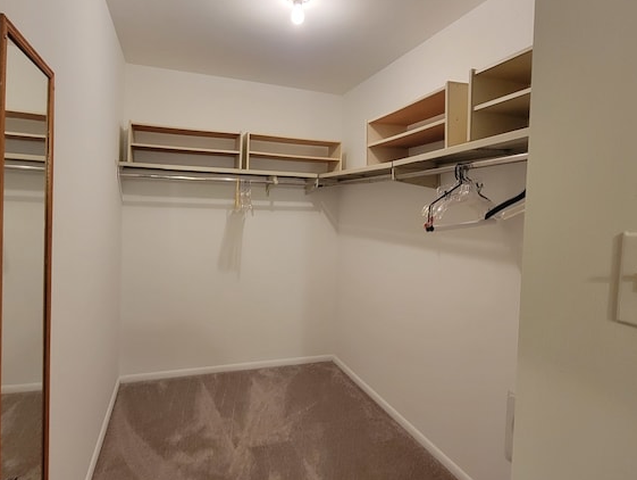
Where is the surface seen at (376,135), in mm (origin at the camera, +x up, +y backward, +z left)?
(715, -2718, -397)

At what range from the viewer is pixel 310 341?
3805 millimetres

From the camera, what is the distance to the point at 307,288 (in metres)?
3.75

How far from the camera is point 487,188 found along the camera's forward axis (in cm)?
207

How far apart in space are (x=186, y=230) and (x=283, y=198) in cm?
88

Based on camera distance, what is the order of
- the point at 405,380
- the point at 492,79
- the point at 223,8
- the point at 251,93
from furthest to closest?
the point at 251,93, the point at 405,380, the point at 223,8, the point at 492,79

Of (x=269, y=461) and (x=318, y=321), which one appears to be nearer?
(x=269, y=461)

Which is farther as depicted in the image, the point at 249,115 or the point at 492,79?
the point at 249,115

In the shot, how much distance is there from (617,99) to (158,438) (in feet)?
9.15

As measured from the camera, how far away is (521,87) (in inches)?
73.9

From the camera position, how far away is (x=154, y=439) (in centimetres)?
248

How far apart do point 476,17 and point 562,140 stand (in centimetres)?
191

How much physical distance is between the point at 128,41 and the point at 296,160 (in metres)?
1.54

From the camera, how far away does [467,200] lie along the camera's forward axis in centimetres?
208

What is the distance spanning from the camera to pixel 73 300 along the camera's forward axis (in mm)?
1638

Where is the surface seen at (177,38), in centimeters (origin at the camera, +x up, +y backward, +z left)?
(134, -260, 94)

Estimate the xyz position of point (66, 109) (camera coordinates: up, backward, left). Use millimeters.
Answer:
(493, -1485, 955)

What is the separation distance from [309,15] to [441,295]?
1.81 metres

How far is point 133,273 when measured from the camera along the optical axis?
3.21m

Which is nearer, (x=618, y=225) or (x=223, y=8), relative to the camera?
(x=618, y=225)

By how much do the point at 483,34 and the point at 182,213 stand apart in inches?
98.6

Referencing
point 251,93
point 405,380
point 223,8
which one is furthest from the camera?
point 251,93

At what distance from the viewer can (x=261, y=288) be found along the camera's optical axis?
142 inches
